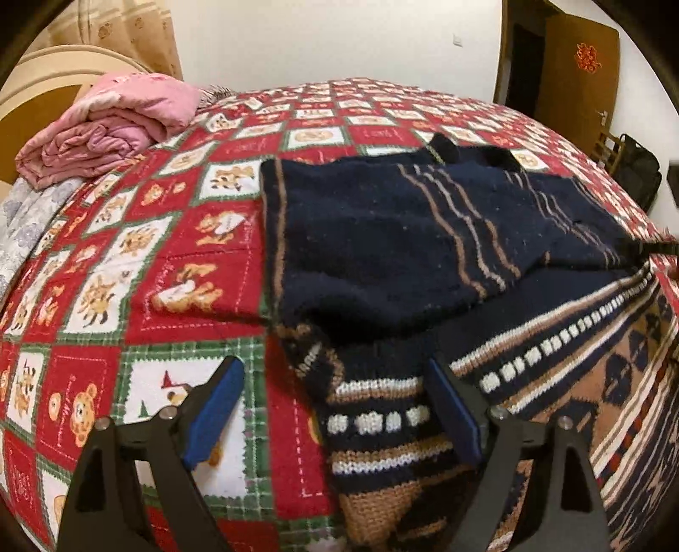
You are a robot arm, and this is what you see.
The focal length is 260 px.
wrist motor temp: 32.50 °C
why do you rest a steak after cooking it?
so it keeps its juices when cut

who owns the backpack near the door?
can't tell from the photo

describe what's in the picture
A gripper with two blue-padded fingers is over a bed with a red patterned cover, where a dark knit garment with striped bands lies partly folded, with a pink quilt and an open door further back.

Who's closer to the camera, the point at [173, 335] or the point at [447, 444]? Use a full sentence.
From the camera's viewpoint, the closer of the point at [173, 335] and the point at [447, 444] is the point at [447, 444].

Which is the closer of the two, the point at [310, 441] or the point at [463, 409]? Use a full sentence.
From the camera's viewpoint, the closer of the point at [310, 441] and the point at [463, 409] is the point at [463, 409].

In terms of depth, which comes first from the camera: the point at [537, 326] or the red teddy-bear quilt at [140, 263]? Use a full sentence.
Of the point at [537, 326] and the red teddy-bear quilt at [140, 263], the one in front from the camera's view is the point at [537, 326].

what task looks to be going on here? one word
folding

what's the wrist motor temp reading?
32.50 °C

